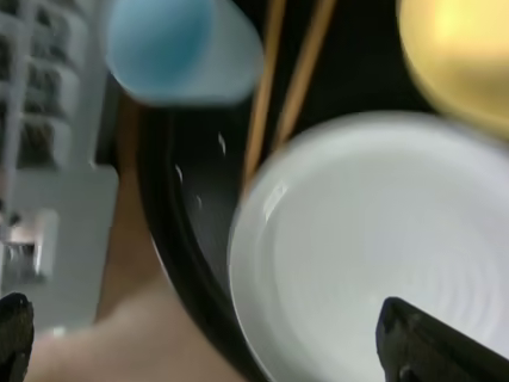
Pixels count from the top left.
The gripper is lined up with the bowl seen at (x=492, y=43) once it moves 14.6 centimetres to the right and 5.0 centimetres up.
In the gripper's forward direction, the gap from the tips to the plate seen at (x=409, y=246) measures 11.2 centimetres.
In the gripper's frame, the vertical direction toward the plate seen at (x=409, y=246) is down.
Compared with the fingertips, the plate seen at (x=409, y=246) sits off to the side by 11.7 centimetres to the right.
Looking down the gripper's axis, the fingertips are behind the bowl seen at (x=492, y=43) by 13.3 centimetres.
